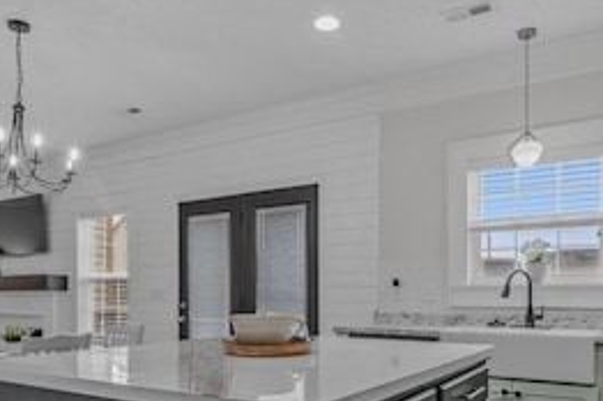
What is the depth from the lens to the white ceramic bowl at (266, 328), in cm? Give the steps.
Edge pixels: (230, 328), (304, 328)
True span parallel to the image plane: about 26.9 cm
Span in the image = 304 - 230 = 74 px
Focal length: about 580 px
Distance from the camera = focal length * true span / span in the image = 580 * 26.9 / 74 = 210.8 cm
